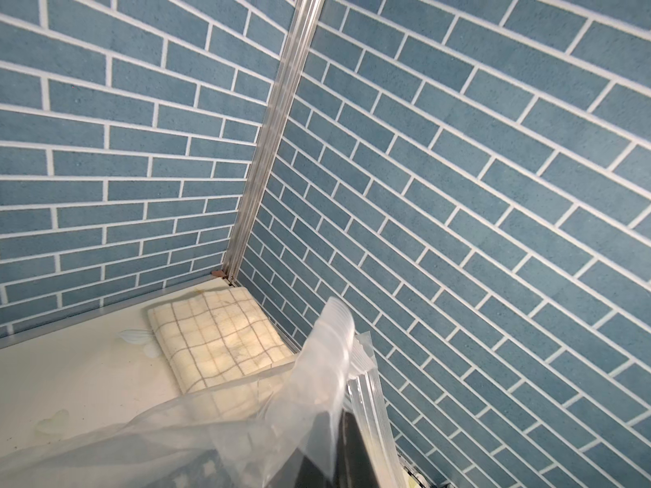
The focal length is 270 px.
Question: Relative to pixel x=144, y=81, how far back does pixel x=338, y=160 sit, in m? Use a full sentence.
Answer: From the viewpoint, pixel x=338, y=160 is farther than pixel x=144, y=81 by approximately 0.146 m.

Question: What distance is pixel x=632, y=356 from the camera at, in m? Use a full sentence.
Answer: Pixel x=632, y=356 is at a depth of 0.359 m.

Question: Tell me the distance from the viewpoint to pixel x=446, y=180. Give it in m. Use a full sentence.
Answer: The distance from the camera to pixel x=446, y=180 is 0.450 m.

